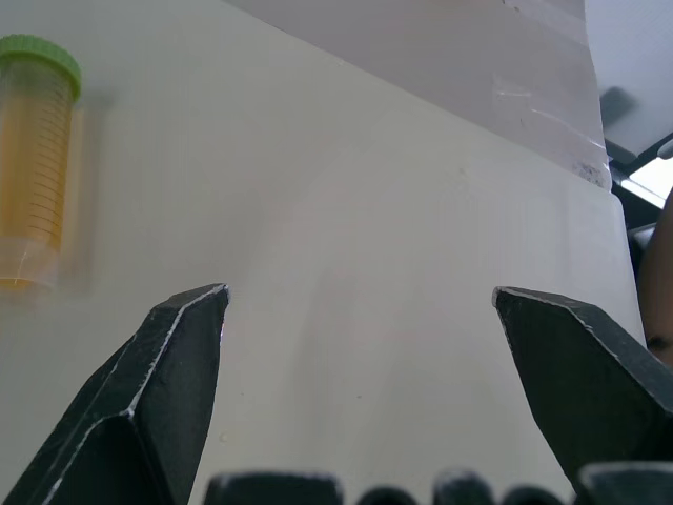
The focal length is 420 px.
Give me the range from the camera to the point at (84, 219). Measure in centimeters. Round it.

About 19 cm.

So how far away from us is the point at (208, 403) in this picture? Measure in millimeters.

About 82 mm.

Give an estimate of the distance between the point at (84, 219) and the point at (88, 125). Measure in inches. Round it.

About 2 in.

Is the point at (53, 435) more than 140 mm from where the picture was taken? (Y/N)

N.

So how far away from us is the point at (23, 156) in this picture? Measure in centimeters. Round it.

About 18 cm.

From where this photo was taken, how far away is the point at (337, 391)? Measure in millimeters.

About 180 mm.

